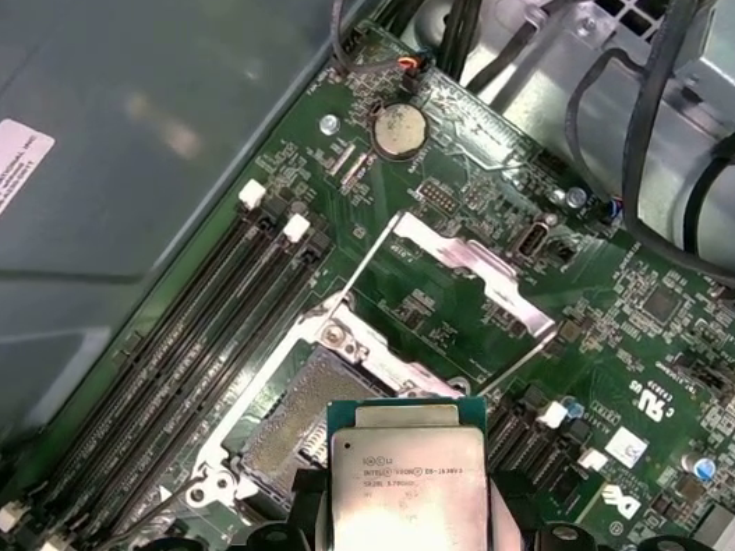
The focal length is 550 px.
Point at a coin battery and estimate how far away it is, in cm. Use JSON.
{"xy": [399, 131], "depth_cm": 21.1}
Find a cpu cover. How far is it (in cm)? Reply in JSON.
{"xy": [472, 262], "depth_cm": 21.4}
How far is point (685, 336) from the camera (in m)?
0.214
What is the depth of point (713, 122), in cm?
22.9
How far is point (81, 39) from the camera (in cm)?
10.3
